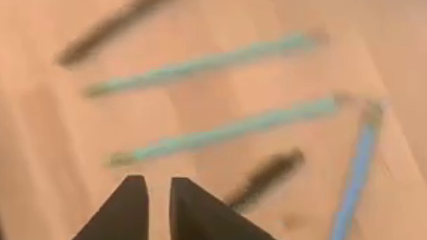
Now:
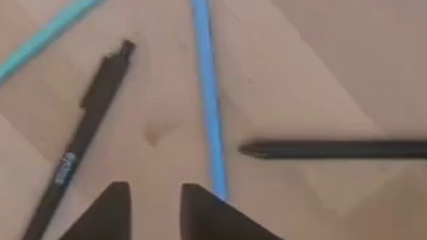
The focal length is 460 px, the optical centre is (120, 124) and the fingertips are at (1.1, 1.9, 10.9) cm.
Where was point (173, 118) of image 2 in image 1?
[309, 219]
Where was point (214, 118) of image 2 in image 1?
[339, 232]
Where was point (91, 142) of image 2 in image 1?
[243, 208]
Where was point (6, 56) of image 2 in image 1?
[212, 128]
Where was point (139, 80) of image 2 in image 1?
[296, 184]
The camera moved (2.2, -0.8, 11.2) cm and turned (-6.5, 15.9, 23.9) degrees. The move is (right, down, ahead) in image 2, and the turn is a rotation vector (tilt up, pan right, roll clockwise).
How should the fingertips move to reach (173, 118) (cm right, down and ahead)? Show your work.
In image 1: (309, 219)
Lens distortion: small, but there's too little parallax to triangulate reliably
Depth by eye ≈ 24.3 cm
Right of the camera = (x − centre x) × depth ÷ focal length = (173 − 120) × 24.3 ÷ 460 = 2.8 cm
Down from the camera = (y − centre y) × depth ÷ focal length = (118 − 124) × 24.3 ÷ 460 = -0.3 cm
From the fingertips = (right, down, depth) − fingertips = (2.8, -0.3, 24.3) − (1.1, 1.9, 10.9) = (1.7, -2.2, 13.4) cm
Would closing now pinch that exact spot? no
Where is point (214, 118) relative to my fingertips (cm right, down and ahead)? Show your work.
In image 1: (339, 232)
Lens distortion: small
Without the rotation = (339, 232) rotated by (6.5, -15.9, -23.9) degrees = (211, 109)
Shift in y = 109 − 118 = -9 px, too small to triangulate
Depth by eye ≈ 24.1 cm
Right of the camera = (x − centre x) × depth ÷ focal length = (214 − 120) × 24.1 ÷ 460 = 4.9 cm
Down from the camera = (y − centre y) × depth ÷ focal length = (118 − 124) × 24.1 ÷ 460 = -0.3 cm
From the fingertips = (right, down, depth) − fingertips = (4.9, -0.3, 24.1) − (1.1, 1.9, 10.9) = (3.8, -2.2, 13.2) cm
Would closing now pinch that exact spot? no
